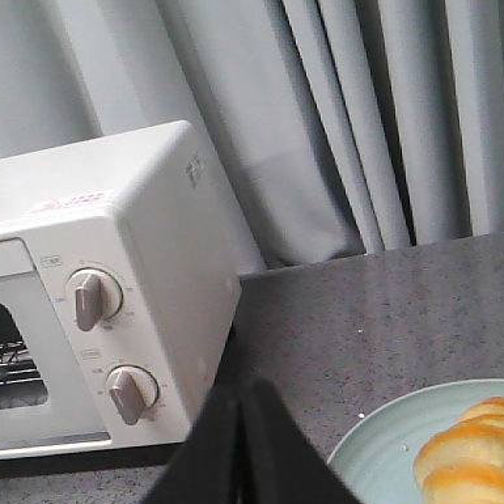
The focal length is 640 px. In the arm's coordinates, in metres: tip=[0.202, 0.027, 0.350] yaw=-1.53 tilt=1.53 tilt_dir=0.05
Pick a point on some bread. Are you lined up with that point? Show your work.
Bread: at (499, 487)
Going straight down, the gripper lands: below the image
Error right in the image ≈ 0.079 m
Error up in the image ≈ 0.160 m
Image right, in the arm's axes = (cos(yaw), sin(yaw)) = (cos(-1.53), sin(-1.53)) = (0.041, -0.999)
Image up, in the arm's axes = (-sin(yaw), cos(yaw)) = (0.999, 0.041)
Move = error right * image right + error up * image up = 0.079 * (0.041, -0.999) + 0.160 * (0.999, 0.041) = (0.163, -0.072) m
Goal = tip + move = (0.202, 0.027) + (0.163, -0.072) = (0.365, -0.045) m
Length of the move = sqrt(0.163^2 + (-0.072)^2) = 0.178 m
Lined up (within 0.02 m)? 0.178 >= 0.02, so no
